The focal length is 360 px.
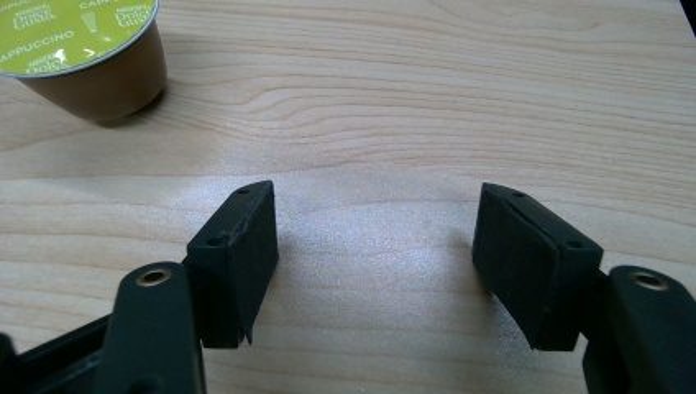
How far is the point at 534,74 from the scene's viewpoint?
5.66 inches

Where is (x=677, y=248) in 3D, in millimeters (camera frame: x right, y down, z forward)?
(101, 16, 108)

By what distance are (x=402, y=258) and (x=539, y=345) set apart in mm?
44

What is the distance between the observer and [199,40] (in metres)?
0.15

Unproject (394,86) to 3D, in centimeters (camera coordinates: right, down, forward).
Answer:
(1.9, -4.3, 14.0)

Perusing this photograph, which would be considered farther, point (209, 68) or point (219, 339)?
point (209, 68)

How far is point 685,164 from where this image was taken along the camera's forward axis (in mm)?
123

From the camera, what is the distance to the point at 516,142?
0.13m

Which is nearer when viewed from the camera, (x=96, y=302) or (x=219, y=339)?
(x=219, y=339)

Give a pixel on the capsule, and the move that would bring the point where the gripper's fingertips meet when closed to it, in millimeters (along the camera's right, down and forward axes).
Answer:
(81,48), offset (-82, -47, -15)

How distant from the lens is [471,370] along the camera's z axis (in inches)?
3.62

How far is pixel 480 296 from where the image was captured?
0.331ft

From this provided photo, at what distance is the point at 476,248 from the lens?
103mm

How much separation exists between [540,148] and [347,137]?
6.9cm

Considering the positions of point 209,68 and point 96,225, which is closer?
point 96,225

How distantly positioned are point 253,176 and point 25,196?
7.4 cm

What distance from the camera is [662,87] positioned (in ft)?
0.46

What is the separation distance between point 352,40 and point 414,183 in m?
0.07
